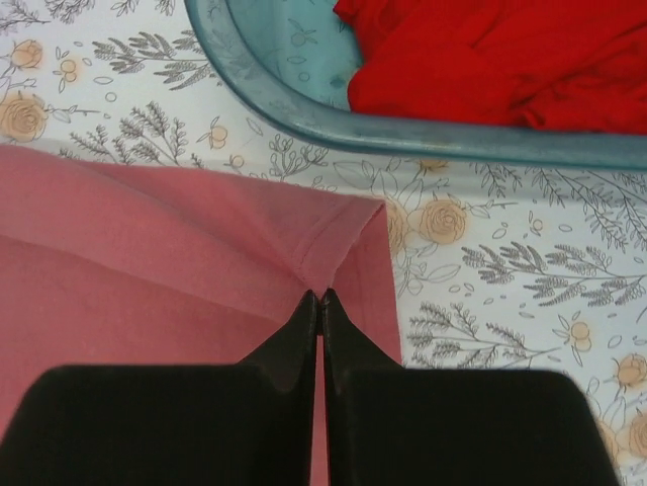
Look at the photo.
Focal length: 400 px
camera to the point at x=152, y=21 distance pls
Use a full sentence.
The estimated depth of the point at x=152, y=21 from the camera is 239 mm.
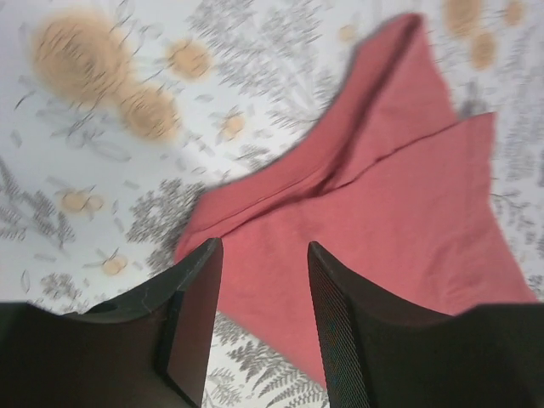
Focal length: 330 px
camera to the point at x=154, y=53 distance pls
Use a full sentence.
The estimated depth of the point at x=154, y=53 from the camera is 184 mm.
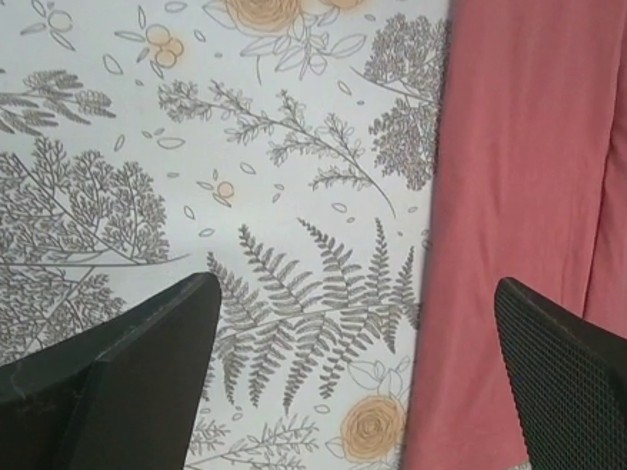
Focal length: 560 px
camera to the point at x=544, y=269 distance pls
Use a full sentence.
The estimated depth of the point at x=544, y=269 from the camera is 336 mm.
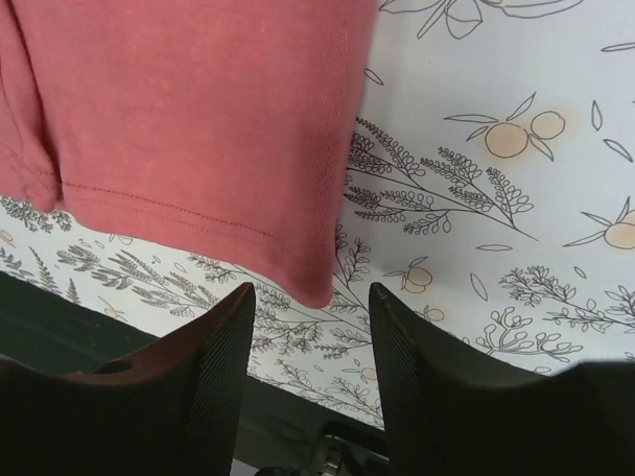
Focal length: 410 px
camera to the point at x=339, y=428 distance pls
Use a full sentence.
The estimated depth of the point at x=339, y=428 from the camera is 242 mm.
